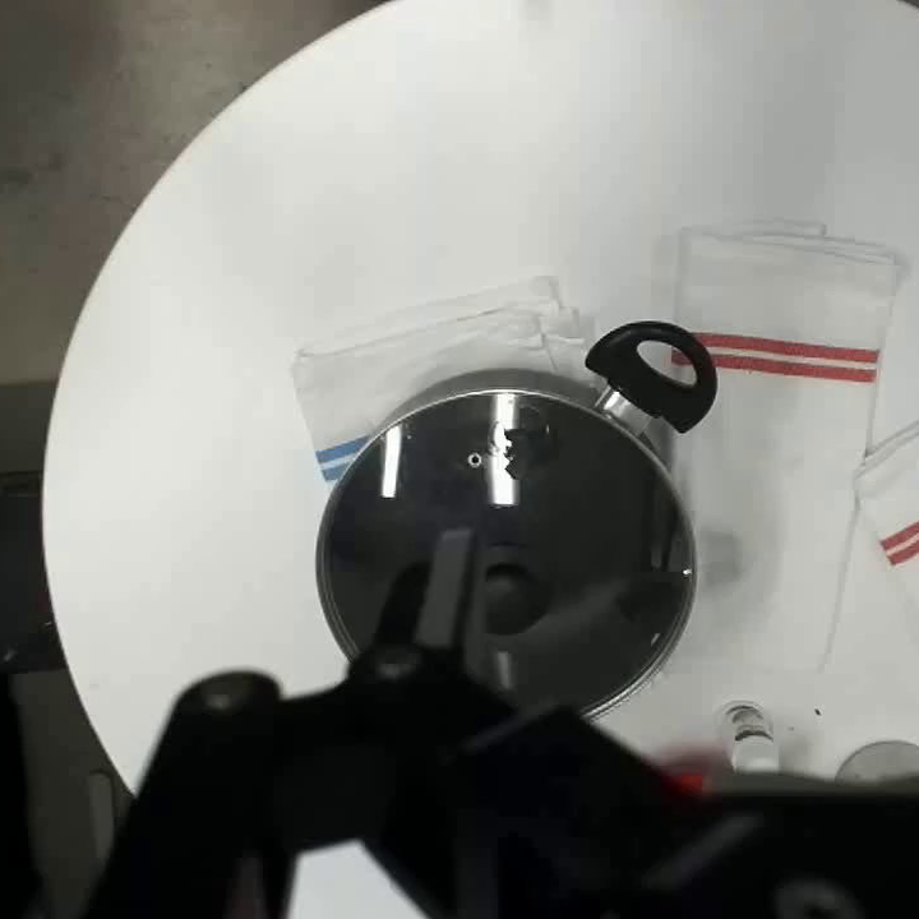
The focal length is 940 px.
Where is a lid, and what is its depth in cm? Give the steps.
Pixel: (504, 463)
Opposite edges: (336, 489), (692, 590)
Size in pixels = √((692 - 336)² + (590 - 489)²) = 370 px
Actual size ≈ 24.5 cm
Depth = focal length · actual size / size in pixels = 940 · 24.5 / 370 = 62.2 cm
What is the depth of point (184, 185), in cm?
65.0
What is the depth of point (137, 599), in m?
0.742
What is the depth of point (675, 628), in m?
0.637
